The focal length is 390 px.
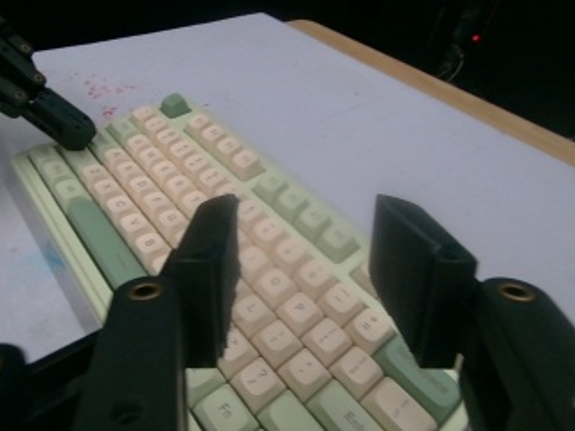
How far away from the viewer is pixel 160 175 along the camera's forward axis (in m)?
0.25

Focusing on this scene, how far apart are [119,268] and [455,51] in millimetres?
1867

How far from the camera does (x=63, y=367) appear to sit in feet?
0.20

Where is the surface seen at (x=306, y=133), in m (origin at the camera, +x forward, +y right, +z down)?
(0.363, 0.017, -0.076)

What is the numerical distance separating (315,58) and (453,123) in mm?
188

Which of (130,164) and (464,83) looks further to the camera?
(464,83)

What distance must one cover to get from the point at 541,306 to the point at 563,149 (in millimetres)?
451

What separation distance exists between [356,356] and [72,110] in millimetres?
232

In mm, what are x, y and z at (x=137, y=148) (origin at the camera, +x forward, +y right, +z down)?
(268, -105, -47)

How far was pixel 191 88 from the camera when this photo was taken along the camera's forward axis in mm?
400

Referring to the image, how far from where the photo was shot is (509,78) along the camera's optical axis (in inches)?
64.22

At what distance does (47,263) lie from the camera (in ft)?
0.74

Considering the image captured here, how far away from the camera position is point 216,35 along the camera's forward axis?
0.51 meters

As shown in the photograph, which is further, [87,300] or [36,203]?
[36,203]

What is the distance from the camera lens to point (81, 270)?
0.669ft

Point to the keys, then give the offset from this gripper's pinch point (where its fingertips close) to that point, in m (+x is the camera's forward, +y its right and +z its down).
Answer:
(290, 311), offset (0.076, -0.004, 0.040)

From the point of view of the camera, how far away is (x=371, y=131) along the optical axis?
377 millimetres

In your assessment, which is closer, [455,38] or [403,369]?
[403,369]
